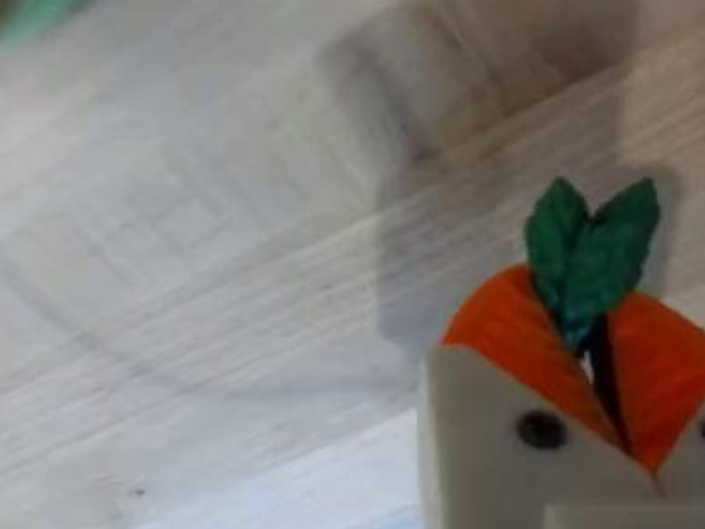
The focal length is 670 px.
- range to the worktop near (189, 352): 0.270 meters.
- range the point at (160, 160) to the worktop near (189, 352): 0.079 meters.
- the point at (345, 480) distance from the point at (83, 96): 0.185 meters.
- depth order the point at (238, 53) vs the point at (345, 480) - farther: The point at (345, 480).
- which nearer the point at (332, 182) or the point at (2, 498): The point at (332, 182).
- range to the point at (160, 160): 0.236 meters.
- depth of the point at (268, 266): 0.251 meters.
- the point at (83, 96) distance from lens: 0.227 meters.
